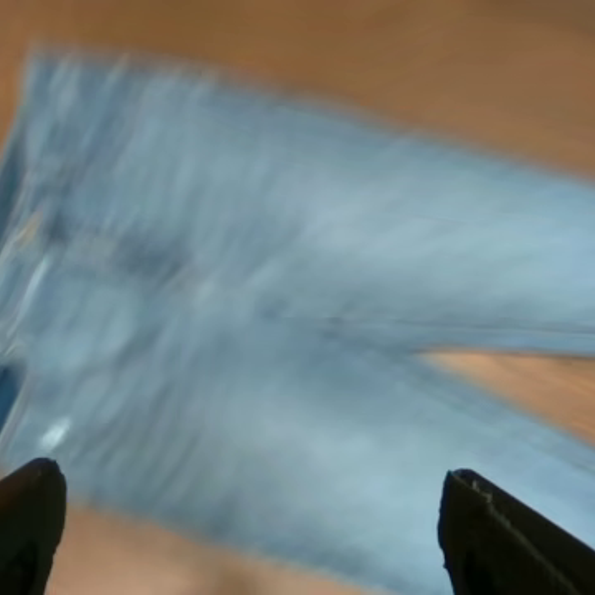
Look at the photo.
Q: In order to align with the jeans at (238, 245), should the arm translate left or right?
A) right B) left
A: B) left
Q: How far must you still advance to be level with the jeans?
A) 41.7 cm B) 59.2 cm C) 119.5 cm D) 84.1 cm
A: A) 41.7 cm
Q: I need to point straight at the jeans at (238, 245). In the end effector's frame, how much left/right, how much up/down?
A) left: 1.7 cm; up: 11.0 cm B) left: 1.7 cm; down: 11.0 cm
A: B) left: 1.7 cm; down: 11.0 cm
